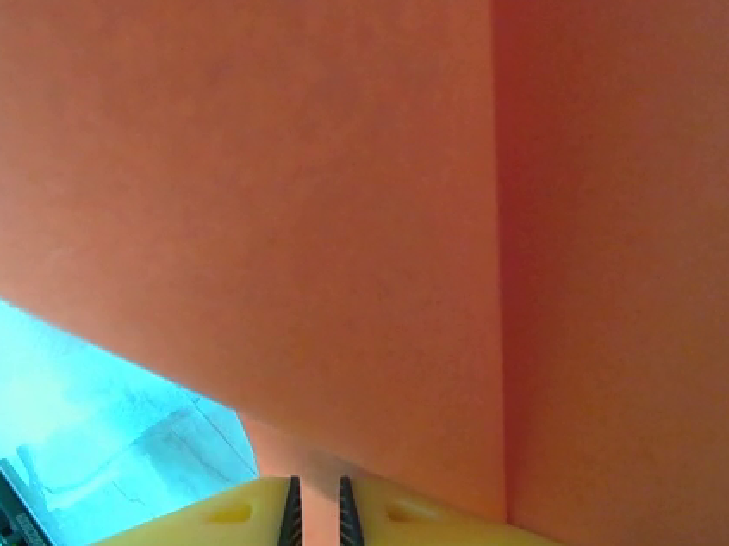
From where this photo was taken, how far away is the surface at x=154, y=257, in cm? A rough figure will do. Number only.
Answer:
8
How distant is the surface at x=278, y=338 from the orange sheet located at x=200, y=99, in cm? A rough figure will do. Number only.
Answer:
3
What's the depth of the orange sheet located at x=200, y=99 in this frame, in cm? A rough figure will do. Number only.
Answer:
7
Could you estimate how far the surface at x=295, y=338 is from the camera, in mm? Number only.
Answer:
77
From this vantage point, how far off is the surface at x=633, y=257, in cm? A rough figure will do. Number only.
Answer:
5
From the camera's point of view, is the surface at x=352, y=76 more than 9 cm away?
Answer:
No
